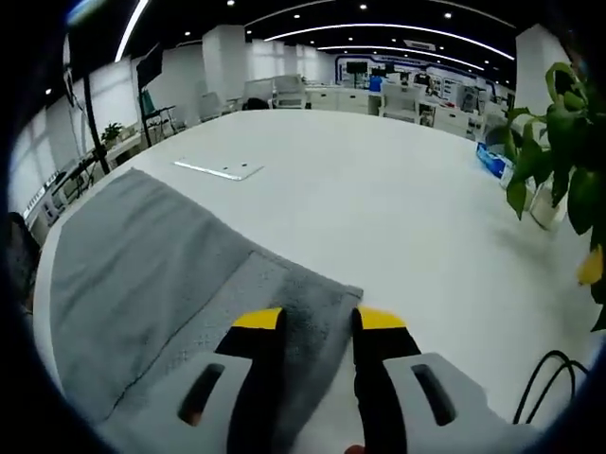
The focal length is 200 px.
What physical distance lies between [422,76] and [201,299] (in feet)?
19.427

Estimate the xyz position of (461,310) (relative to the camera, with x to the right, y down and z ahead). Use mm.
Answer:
(119, 72, 116)

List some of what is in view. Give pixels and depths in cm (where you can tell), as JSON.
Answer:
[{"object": "plant", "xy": [555, 142]}, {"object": "towel", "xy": [141, 273]}, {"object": "flat white strip", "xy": [218, 168], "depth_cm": 32.8}]

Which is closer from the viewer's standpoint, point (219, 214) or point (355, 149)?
point (219, 214)

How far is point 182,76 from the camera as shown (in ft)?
9.562

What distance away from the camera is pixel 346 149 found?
1.202ft

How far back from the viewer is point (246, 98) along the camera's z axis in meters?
2.321

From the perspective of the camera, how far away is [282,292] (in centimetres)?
14.3

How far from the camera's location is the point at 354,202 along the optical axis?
0.753ft

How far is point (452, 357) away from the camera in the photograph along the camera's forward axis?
3.55 inches

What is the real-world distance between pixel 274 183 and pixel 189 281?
0.170 metres

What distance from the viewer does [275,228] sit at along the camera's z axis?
0.201m

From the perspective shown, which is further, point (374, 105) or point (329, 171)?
point (374, 105)

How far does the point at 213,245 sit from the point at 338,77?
7.336 m

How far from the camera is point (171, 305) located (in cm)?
12.9

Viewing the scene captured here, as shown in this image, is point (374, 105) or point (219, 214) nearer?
point (219, 214)

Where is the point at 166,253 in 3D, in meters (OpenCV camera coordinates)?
(-0.161, 0.035, 0.175)

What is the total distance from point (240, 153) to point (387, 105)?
2.231m
